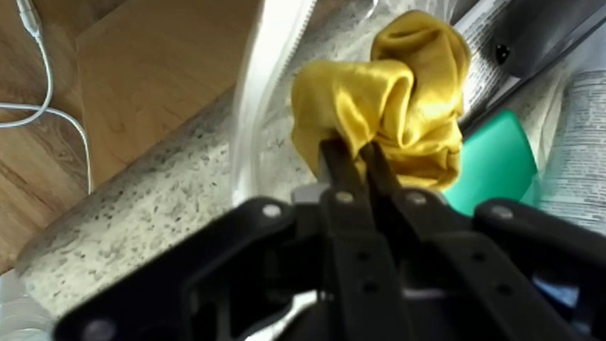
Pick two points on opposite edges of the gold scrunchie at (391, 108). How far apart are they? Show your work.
Real span ~ 5.3 cm
Opposite edges: (290, 88), (465, 104)
Span in pixels = sqrt((465 - 290)**2 + (104 - 88)**2) = 176 px
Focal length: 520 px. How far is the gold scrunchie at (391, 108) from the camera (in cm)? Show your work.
Depth = focal length * real span / span in pixels = 520 * 5.3 / 176 = 15.7 cm
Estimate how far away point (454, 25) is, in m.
0.266
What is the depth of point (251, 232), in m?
0.112
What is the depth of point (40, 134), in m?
1.034
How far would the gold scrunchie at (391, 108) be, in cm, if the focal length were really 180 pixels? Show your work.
Depth = focal length * real span / span in pixels = 180 * 5.3 / 176 = 5.4 cm
